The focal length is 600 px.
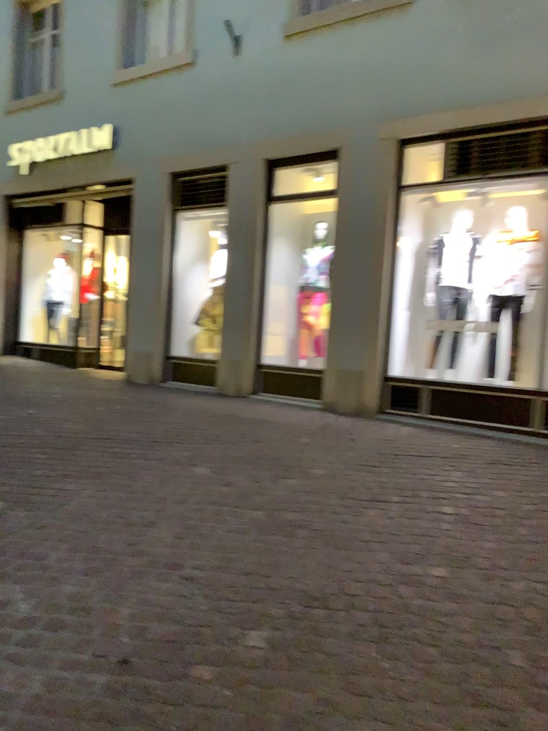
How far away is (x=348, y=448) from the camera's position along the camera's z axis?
4.63m

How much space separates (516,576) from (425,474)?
1344 millimetres

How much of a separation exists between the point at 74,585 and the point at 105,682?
660 mm

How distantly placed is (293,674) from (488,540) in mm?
1477

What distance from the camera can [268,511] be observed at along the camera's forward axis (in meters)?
3.38

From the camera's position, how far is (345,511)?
3.40 metres

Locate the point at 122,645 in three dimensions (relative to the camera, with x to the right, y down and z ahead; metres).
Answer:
(-0.53, 1.02, 2.13)

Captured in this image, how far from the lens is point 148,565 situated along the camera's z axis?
2.72 m

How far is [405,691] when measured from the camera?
1939 mm

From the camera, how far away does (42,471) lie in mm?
3852

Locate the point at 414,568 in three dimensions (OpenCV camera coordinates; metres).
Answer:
(0.65, 0.96, 2.77)

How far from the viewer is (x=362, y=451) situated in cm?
455

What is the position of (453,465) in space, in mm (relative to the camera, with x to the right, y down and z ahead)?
(1273, 759, 4254)

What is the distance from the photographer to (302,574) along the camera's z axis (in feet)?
8.82

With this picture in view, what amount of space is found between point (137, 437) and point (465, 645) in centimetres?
312

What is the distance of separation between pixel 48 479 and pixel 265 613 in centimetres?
193

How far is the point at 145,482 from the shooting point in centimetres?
376
